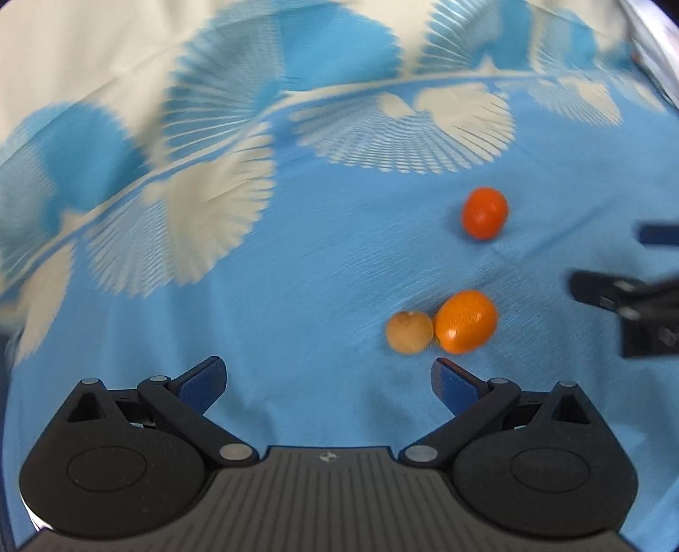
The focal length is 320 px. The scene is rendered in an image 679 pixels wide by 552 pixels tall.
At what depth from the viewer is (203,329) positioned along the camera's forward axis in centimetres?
20.6

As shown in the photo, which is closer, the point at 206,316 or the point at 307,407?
the point at 307,407

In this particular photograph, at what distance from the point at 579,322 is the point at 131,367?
318 millimetres

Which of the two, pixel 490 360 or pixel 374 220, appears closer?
pixel 490 360

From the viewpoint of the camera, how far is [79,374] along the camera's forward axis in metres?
0.201

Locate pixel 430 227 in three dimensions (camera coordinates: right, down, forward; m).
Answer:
(0.073, -0.041, 0.220)

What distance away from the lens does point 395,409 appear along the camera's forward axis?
162 millimetres

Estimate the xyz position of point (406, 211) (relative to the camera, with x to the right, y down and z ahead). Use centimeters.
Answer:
(5.7, -5.5, 23.1)

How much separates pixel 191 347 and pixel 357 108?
267mm

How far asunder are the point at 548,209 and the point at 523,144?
91 millimetres

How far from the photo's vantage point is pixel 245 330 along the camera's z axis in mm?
203

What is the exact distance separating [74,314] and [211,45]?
299 millimetres

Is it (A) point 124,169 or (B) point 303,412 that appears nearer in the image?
(B) point 303,412

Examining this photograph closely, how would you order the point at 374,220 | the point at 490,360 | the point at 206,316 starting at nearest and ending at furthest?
the point at 490,360 → the point at 206,316 → the point at 374,220

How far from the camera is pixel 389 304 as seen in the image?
0.642 feet

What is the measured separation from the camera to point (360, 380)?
174mm

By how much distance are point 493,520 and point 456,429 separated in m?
0.030

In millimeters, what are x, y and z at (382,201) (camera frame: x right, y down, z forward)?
(41, -65, 241)

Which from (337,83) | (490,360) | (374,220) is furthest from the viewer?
(337,83)

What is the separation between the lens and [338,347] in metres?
0.187

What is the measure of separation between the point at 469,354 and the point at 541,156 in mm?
221

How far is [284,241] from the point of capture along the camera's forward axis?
0.772ft

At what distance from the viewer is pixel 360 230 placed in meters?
0.229
